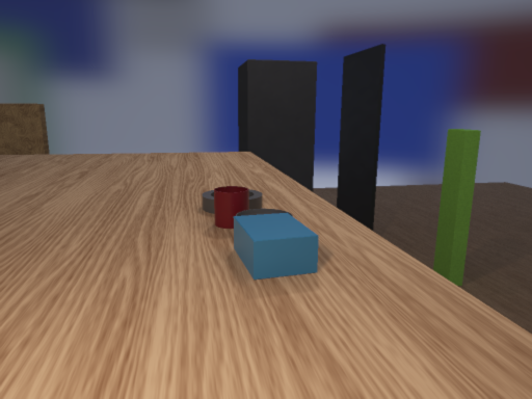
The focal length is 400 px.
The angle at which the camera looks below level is 13°.
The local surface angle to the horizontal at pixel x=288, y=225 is 0°.
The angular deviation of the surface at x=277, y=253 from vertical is 0°.
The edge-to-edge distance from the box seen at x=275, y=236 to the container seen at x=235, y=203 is 8.5 cm.
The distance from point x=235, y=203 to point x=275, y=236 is 17.5 cm.
